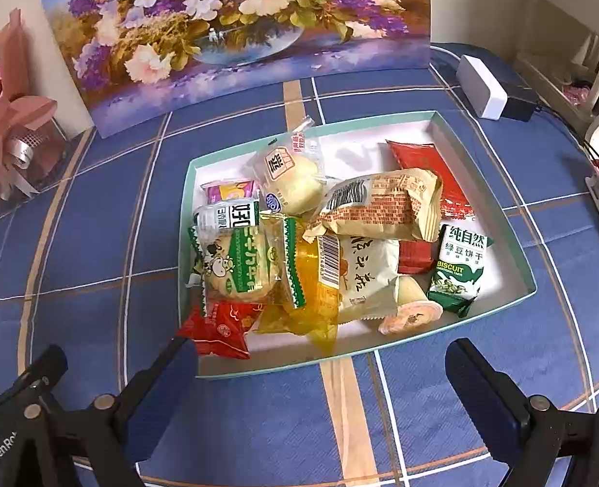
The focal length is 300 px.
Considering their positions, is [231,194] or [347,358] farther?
[231,194]

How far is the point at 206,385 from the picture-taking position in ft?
0.733

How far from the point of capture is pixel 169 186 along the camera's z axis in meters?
0.343

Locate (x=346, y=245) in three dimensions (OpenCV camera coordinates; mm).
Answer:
(37, 2, 232)

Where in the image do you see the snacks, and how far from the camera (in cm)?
(314, 244), 21.2 cm

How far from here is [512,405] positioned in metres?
0.056

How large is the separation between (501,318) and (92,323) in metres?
0.413

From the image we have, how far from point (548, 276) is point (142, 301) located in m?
0.408

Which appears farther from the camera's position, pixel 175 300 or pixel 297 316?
pixel 175 300

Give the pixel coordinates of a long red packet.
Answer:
(445, 186)

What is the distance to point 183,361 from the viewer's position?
3.58 inches

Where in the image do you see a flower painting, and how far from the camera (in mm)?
(236,7), 314 mm

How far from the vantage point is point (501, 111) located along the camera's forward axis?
30.2 centimetres

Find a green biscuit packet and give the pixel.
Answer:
(460, 268)

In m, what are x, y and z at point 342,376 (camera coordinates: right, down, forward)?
(0.032, 0.102, 0.212)

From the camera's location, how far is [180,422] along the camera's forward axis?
0.689 ft

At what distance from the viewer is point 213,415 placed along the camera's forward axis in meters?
0.210

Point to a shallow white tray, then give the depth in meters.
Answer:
[479, 184], 0.249 meters

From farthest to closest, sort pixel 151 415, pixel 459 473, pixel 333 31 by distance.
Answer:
pixel 333 31, pixel 459 473, pixel 151 415

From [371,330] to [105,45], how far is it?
1.757ft

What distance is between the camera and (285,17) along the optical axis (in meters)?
0.332

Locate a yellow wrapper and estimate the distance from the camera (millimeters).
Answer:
(314, 302), 197 millimeters

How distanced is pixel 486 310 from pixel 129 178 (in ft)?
1.496
